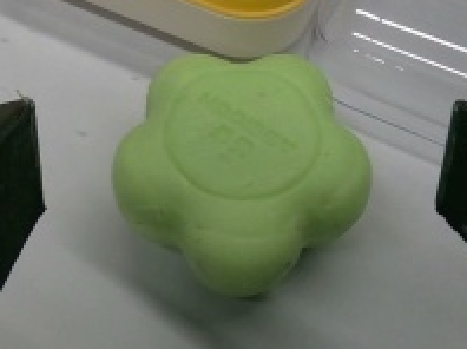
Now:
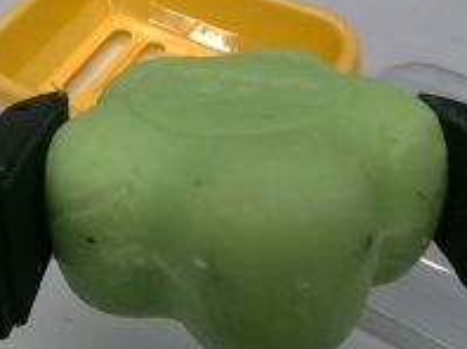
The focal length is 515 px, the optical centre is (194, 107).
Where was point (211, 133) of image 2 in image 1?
moved
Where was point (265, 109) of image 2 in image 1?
moved
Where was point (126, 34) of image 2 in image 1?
out of view
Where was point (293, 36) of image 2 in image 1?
out of view
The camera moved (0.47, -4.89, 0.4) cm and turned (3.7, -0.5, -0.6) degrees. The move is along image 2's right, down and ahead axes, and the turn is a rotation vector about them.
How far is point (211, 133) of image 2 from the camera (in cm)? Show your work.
In image 1: it moved, so can't triangulate
Depth by eye: about 7.2 cm
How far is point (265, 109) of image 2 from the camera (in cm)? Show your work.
In image 1: it moved, so can't triangulate
Depth by eye: about 7.8 cm
